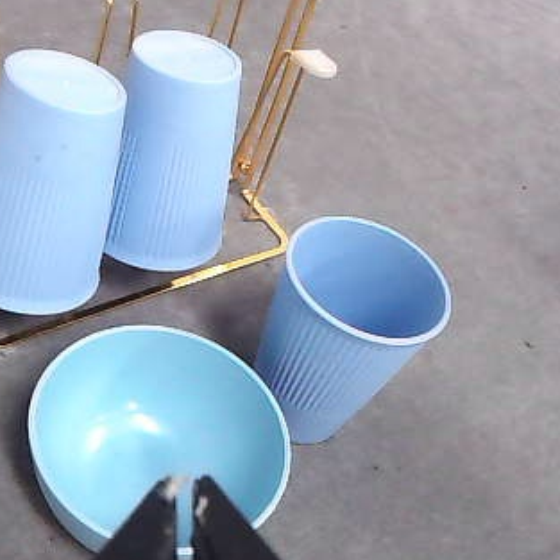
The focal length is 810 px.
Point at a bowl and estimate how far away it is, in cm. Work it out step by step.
Location: (138, 407)
Opposite edges: (31, 450), (282, 413)
Apparent size = √((282 − 31)² + (450 − 413)²) = 254 px
Physical size ≈ 11.9 cm
Depth = focal length × physical size / apparent size = 810 × 11.9 / 254 = 37.9 cm
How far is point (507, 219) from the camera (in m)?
0.641
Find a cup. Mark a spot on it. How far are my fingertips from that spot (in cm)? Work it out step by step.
Where the fingertips would meet: at (191, 505), depth ≈ 12.3 cm
Cup: at (360, 301), depth ≈ 44.2 cm
Ahead = object depth − fingertip depth = 44.2 − 12.3 = 31.9 cm
Right of the fingertips ≈ 9.5 cm
Down from the fingertips ≈ -3.4 cm
Distance = √(ahead² + right² + down²) = √(31.9² + 9.5² + (-3.4)²) = 33.5 cm
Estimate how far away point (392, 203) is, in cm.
61.8
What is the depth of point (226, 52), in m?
0.416
